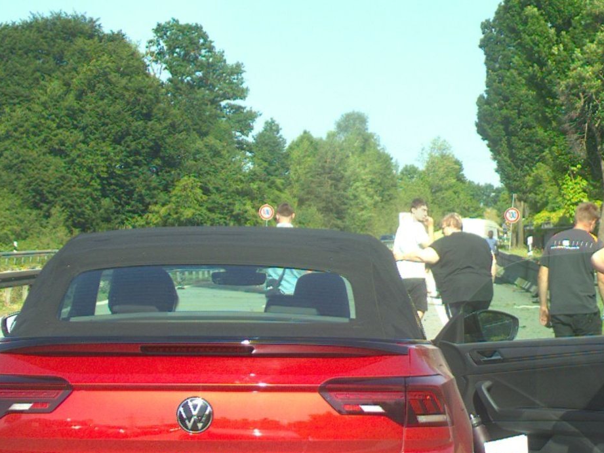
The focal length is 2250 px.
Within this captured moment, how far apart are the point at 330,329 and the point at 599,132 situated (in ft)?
157

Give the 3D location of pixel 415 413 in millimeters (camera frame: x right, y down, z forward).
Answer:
(344, 561, 6776)

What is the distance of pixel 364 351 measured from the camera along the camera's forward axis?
7.07 metres

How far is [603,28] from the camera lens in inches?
2497

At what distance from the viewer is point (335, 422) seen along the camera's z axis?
6.89m

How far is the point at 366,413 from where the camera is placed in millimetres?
6921

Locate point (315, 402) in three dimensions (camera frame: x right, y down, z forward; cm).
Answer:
(4, 54, 688)

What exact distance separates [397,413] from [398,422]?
3cm

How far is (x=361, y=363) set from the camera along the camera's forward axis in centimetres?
685

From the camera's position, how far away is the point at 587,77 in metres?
63.5

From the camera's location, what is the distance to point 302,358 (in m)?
6.95

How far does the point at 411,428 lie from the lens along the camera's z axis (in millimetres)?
6924

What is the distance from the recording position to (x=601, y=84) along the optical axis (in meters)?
54.2

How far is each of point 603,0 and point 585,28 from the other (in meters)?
0.94

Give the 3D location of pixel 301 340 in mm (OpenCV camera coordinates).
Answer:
(-1, 352, 6994)
